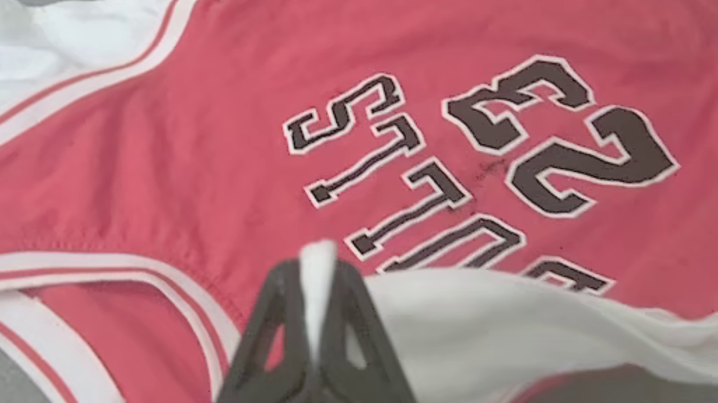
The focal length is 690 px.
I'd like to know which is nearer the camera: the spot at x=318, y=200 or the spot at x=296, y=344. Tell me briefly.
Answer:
The spot at x=296, y=344.
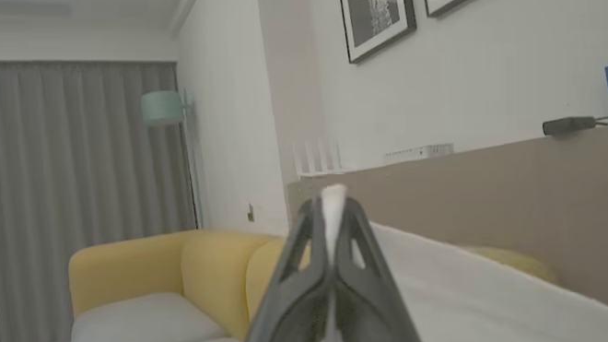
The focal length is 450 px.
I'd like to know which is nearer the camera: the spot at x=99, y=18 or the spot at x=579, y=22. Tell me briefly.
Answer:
The spot at x=579, y=22.
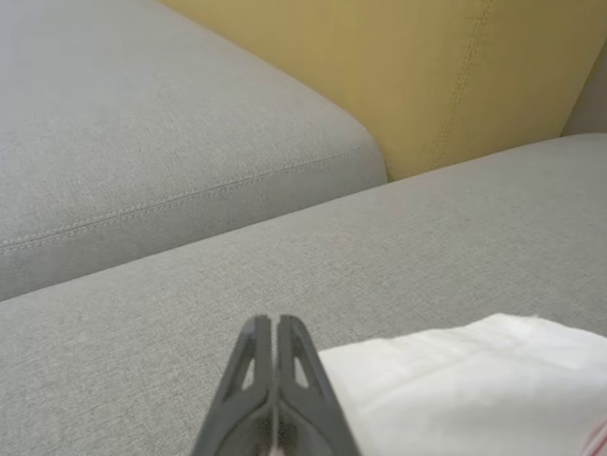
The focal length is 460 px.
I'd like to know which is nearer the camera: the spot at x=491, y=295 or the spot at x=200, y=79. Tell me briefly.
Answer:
The spot at x=491, y=295.
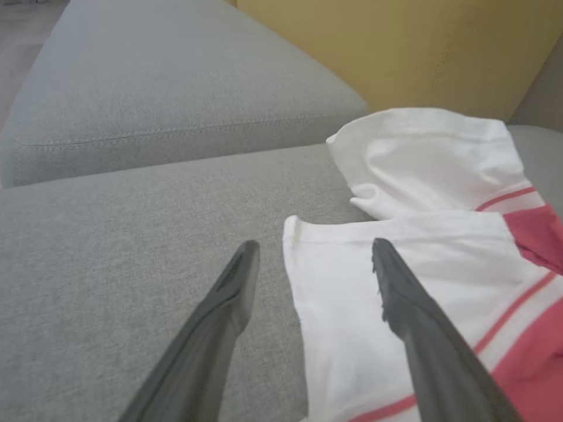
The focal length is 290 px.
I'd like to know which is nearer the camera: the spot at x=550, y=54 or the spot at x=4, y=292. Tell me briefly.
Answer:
The spot at x=4, y=292.
